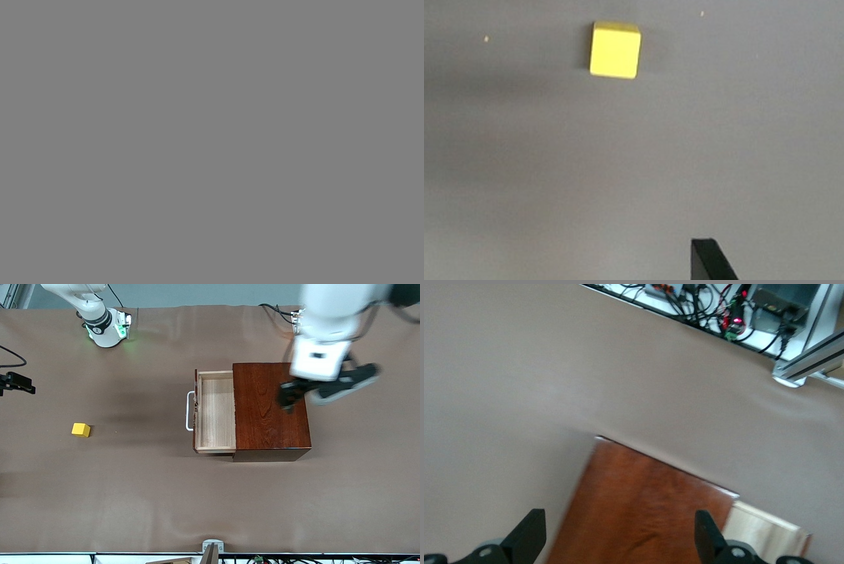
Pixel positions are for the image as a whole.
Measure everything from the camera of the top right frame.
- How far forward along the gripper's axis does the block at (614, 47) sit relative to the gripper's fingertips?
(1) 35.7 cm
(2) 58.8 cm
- 1
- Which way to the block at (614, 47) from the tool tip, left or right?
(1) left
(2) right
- 2
